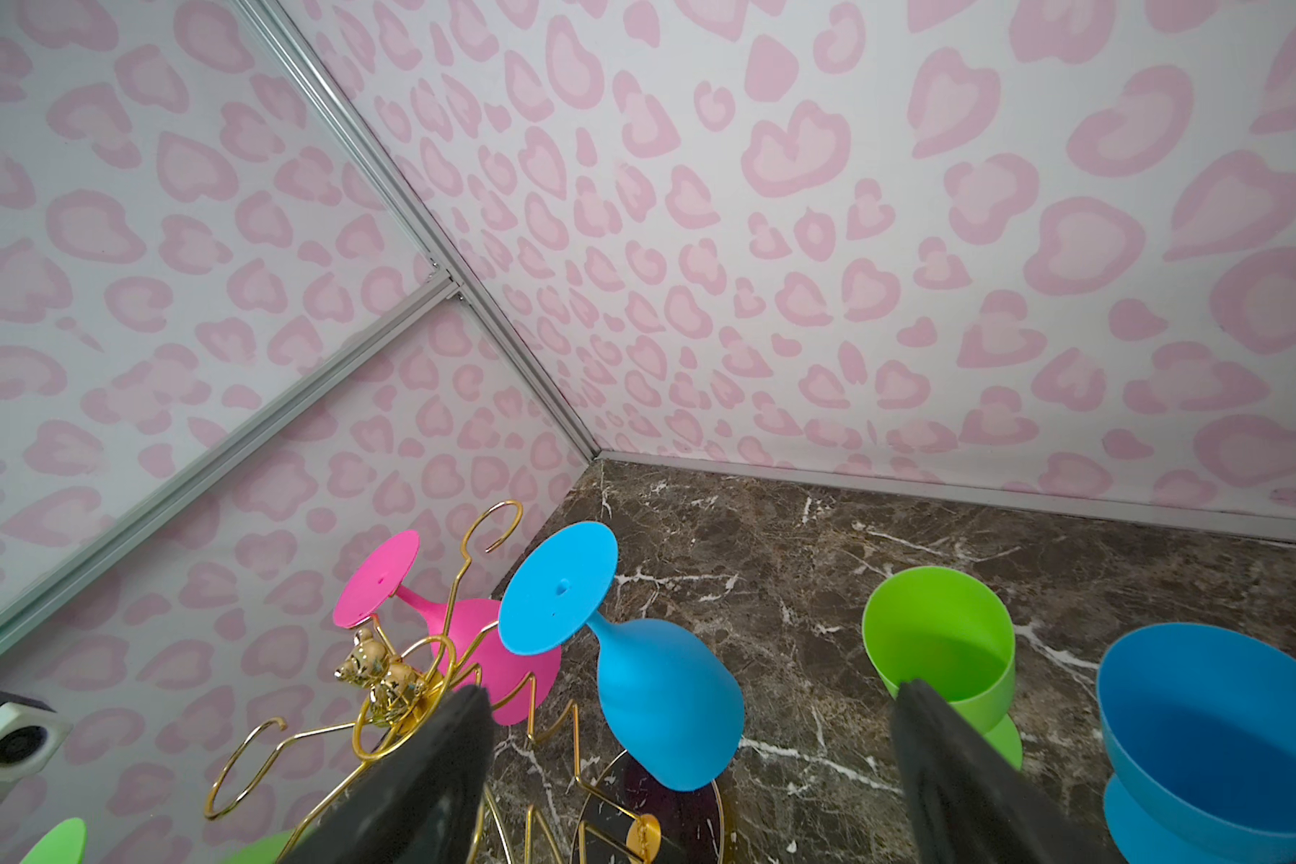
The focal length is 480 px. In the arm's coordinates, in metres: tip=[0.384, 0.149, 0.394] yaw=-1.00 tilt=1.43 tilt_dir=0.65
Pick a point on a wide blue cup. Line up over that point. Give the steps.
Wide blue cup: pixel (1237, 745)
Spot straight below the gripper: below the picture
Error right in the picture ≈ 0.178 m
Error up in the picture ≈ 0.064 m
Picture right, in the arm's axes = (cos(yaw), sin(yaw)) = (cos(-1.00), sin(-1.00)) = (0.540, -0.841)
Picture up, in the arm's axes = (-sin(yaw), cos(yaw)) = (0.841, 0.540)
Move = error right × picture right + error up × picture up = 0.178 × (0.540, -0.841) + 0.064 × (0.841, 0.540) = (0.150, -0.115) m
Goal = tip + move = (0.384, 0.149) + (0.150, -0.115) = (0.534, 0.034) m
Distance to move = √(0.150² + (-0.115)²) = 0.189 m
Already lined up (within 0.02 m)? 0.189 ≥ 0.02, so no
